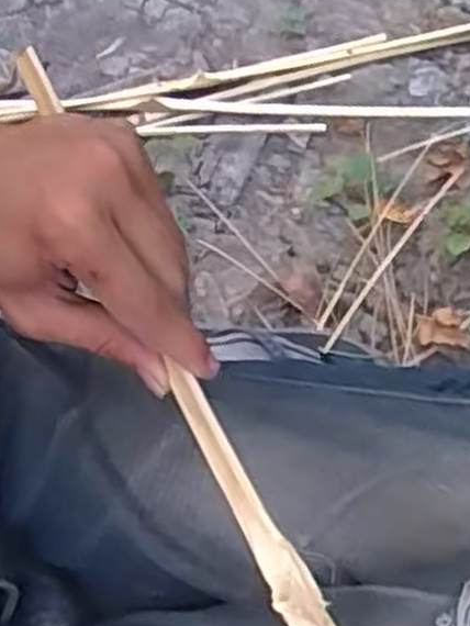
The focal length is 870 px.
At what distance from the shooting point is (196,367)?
0.352 metres

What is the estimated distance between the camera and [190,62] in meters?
0.978

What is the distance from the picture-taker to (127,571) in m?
0.463

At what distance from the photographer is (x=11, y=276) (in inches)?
13.11

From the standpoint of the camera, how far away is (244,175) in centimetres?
93.1

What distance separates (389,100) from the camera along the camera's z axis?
3.199 feet

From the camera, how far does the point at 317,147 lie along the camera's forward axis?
943 millimetres

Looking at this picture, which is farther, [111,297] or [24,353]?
[24,353]

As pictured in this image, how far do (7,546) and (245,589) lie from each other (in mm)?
128

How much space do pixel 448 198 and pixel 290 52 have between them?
0.839 ft

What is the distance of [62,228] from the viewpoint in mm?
308

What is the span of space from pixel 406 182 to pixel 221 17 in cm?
30.8

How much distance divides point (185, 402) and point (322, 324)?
527 millimetres

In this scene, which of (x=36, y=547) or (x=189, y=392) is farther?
(x=36, y=547)

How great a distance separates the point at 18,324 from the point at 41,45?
0.747 meters

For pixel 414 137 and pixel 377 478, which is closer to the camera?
pixel 377 478

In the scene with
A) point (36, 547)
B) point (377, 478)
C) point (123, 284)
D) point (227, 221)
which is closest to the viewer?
point (123, 284)

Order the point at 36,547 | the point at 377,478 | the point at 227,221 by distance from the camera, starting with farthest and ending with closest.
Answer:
the point at 227,221 → the point at 36,547 → the point at 377,478

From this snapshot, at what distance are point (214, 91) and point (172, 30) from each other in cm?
11.9

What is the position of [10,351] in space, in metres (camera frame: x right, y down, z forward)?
(-0.126, 0.021, 0.485)

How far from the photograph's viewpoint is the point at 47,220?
1.011 feet

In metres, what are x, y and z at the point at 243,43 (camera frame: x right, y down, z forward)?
(0.010, -0.320, 1.010)

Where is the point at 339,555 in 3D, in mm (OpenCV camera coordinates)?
(47, 109, 416)
